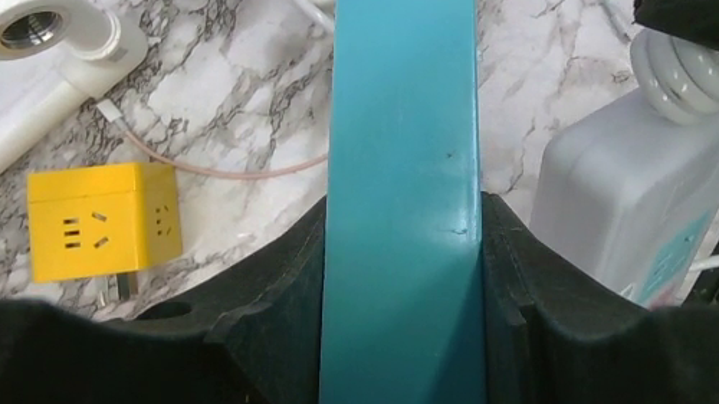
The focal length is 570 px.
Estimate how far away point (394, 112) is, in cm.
11.5
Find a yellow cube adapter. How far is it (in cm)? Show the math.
Position in the image: (99, 220)
Edge pixels: (97, 167), (109, 273)
Span in the image = sqrt((109 - 97)**2 + (273 - 167)**2) = 107 px
Physical span ~ 5.7 cm
Distance from the camera = focal length * physical span / span in the image = 570 * 5.7 / 107 = 30.4 cm
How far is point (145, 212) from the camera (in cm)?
30.7
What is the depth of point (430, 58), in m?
0.12
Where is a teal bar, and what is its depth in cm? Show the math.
Position in the image: (403, 337)
Edge pixels: (331, 140), (476, 140)
Span in the image = 476 - 331 = 145 px
Physical span ~ 2.9 cm
Distance from the camera = focal length * physical span / span in the image = 570 * 2.9 / 145 = 11.4 cm
